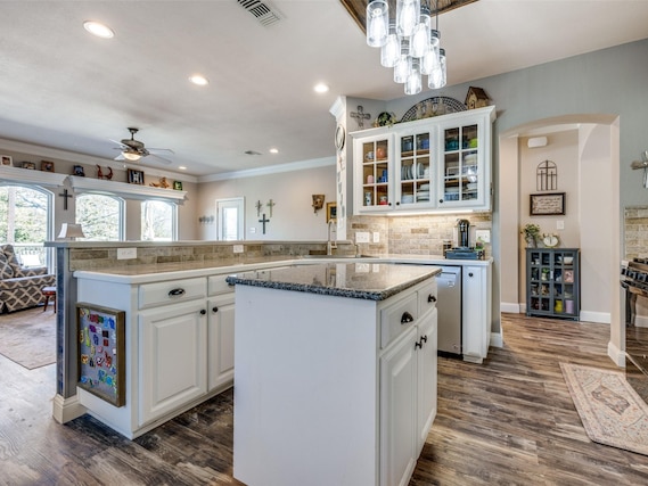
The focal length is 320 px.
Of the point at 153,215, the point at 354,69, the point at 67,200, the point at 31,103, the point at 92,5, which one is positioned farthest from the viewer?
the point at 153,215

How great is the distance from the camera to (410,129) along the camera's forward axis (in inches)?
129

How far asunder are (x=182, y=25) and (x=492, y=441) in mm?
3356

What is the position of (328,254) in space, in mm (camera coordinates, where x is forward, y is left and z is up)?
(3517, -52, -123)

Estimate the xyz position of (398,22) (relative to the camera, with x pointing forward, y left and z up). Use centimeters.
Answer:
(161, -37, 110)

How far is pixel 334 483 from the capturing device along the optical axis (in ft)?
3.76

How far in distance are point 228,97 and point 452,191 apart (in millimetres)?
2645

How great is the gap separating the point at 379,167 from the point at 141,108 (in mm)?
2973

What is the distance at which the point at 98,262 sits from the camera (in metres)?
2.06

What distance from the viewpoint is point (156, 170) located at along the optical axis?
7331 mm

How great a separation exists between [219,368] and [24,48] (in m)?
3.06

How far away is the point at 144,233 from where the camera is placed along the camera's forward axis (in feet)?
23.6

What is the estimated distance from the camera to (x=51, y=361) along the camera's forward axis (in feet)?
9.46

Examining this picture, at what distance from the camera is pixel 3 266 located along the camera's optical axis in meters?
4.83

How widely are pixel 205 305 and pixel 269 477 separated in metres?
1.04

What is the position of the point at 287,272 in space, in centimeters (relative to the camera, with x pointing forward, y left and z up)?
(153, 17, -14)

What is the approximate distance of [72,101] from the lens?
3780 mm

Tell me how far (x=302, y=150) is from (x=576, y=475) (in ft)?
17.7

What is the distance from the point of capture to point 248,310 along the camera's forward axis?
4.44ft

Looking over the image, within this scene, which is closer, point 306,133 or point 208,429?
point 208,429

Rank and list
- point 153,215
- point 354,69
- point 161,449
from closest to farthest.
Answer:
point 161,449
point 354,69
point 153,215

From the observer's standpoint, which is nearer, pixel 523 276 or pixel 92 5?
pixel 92 5

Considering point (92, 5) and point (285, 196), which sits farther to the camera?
point (285, 196)
